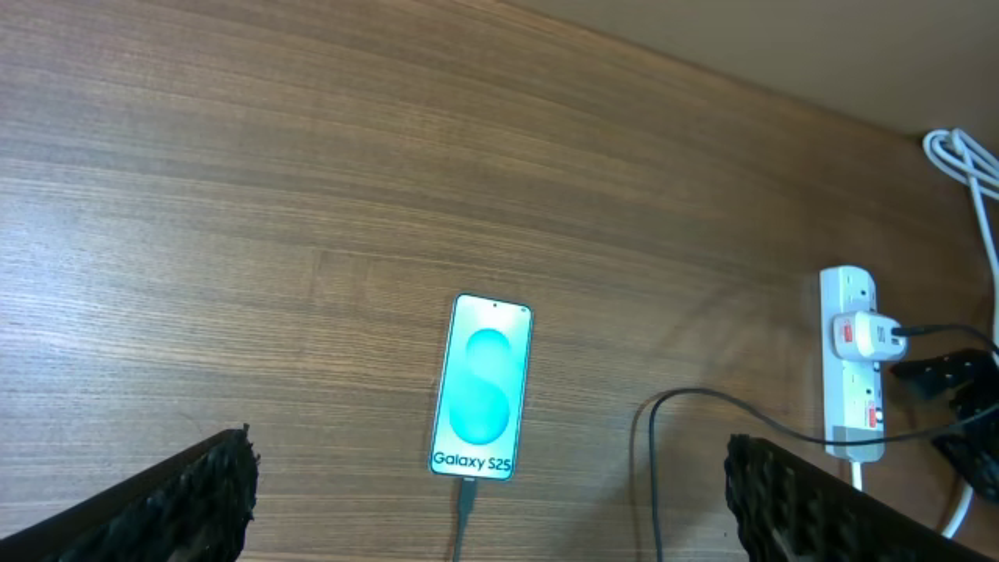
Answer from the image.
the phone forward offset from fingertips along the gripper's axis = 0.274 metres.
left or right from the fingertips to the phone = Left.
